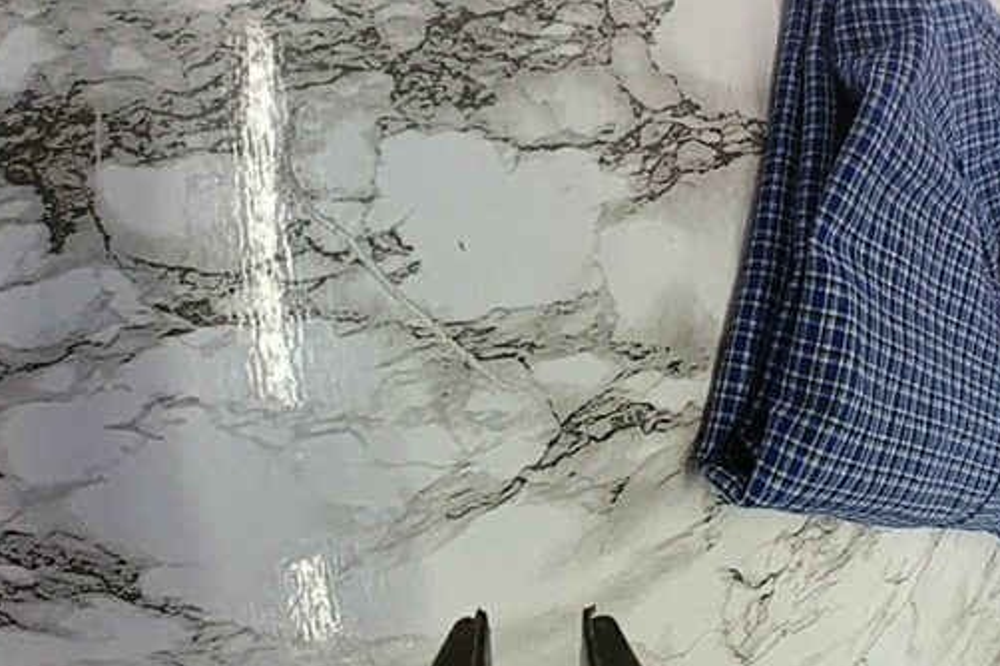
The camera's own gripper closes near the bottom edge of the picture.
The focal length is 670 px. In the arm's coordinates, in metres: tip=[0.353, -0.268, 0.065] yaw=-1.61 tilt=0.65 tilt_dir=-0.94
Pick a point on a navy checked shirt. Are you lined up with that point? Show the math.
Navy checked shirt: pixel (901, 367)
Spot straight below the gripper: (407, 527)
Offset right in the picture ≈ 0.142 m
Offset up in the picture ≈ 0.026 m
Picture right, in the arm's axes = (cos(yaw), sin(yaw)) = (cos(-1.61), sin(-1.61)) = (-0.039, -0.999)
Picture up, in the arm's axes = (-sin(yaw), cos(yaw)) = (0.999, -0.039)
Move = offset right × picture right + offset up × picture up = 0.142 × (-0.039, -0.999) + 0.026 × (0.999, -0.039) = (0.020, -0.143) m
Goal = tip + move = (0.353, -0.268) + (0.020, -0.143) = (0.373, -0.411) m
Length of the move = √(0.020² + (-0.143)²) = 0.144 m
Lined up (within 0.02 m)? 0.144 ≥ 0.02, so no
